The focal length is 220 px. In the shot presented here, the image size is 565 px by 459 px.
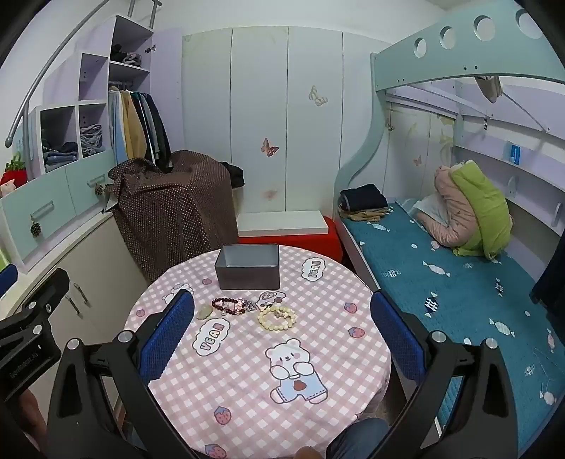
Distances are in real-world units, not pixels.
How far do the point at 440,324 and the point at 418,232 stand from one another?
79.8 centimetres

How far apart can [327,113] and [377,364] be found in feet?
4.96

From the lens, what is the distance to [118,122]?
81.8 centimetres

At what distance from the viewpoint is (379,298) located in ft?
0.31

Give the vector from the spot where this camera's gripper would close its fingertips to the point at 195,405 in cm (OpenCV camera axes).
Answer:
(-13.6, 23.7, 10.8)

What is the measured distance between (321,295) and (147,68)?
1780 millimetres

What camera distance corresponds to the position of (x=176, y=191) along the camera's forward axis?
0.82m

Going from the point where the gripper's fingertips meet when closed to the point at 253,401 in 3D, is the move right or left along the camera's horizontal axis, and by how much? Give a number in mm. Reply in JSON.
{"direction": "left", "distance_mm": 46}

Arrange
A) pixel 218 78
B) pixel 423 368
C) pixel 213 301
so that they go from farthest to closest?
pixel 218 78 > pixel 213 301 > pixel 423 368

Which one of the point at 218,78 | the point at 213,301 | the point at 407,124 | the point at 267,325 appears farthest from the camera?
the point at 407,124

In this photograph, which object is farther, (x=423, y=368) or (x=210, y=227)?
(x=210, y=227)

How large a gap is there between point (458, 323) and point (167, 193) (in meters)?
1.33

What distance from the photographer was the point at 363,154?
148.4 centimetres

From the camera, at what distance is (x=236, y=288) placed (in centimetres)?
48.9

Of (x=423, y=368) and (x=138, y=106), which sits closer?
(x=423, y=368)

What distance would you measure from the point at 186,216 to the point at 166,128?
2.955 ft

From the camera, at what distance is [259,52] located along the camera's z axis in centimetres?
114.1

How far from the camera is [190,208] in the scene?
850mm

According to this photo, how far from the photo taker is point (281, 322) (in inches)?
15.90

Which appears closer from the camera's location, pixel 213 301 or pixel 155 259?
pixel 213 301

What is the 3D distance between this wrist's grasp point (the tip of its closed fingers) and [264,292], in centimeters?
37.2

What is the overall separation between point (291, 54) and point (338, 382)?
5.590 feet

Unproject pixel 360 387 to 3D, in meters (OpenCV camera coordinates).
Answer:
(0.124, 0.250, 0.264)

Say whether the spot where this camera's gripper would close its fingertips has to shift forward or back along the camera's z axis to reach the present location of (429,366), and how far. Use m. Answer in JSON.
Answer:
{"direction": "back", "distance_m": 0.079}

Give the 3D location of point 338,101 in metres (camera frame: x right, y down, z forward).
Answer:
(0.401, -0.912, 1.323)

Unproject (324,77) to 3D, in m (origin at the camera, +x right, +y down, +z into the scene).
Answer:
(0.295, -1.067, 1.242)

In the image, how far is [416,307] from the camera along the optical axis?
2.381ft
